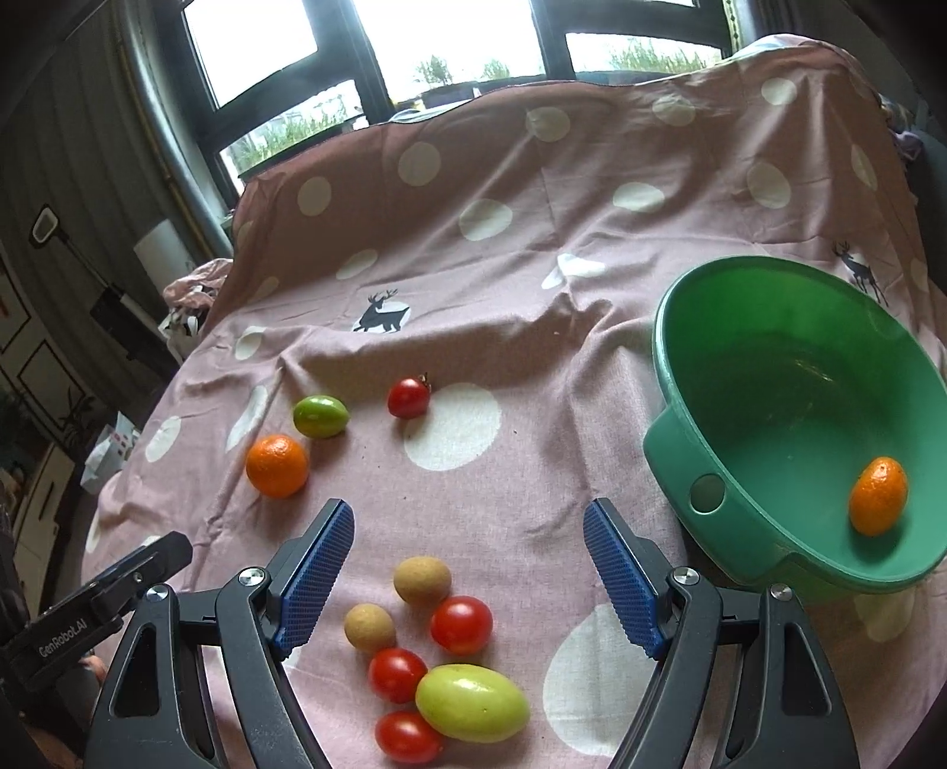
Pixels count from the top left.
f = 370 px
[request] Which thirds line could the green bowl at pixel column 770, row 379 reach without crossing the centre of the frame: left or right?
[reply] Right.
[request] Would a depth camera at this viewpoint give the red tomato at pixel column 409, row 398 a lesser depth reading than the large green fruit at pixel column 472, row 703?
[reply] No.
